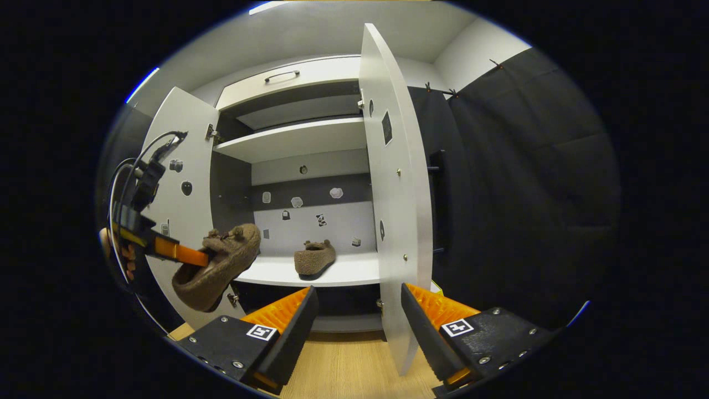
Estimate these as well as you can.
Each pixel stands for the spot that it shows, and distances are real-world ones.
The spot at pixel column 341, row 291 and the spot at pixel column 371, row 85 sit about 78.3 centimeters from each other.
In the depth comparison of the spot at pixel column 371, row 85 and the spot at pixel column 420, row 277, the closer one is the spot at pixel column 420, row 277.
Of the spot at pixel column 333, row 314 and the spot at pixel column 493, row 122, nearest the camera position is the spot at pixel column 333, row 314.
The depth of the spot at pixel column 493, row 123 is 70.2 centimeters.
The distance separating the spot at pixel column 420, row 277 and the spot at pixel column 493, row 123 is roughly 110.7 centimeters.
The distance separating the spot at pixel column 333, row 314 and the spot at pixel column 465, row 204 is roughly 97.1 centimeters.
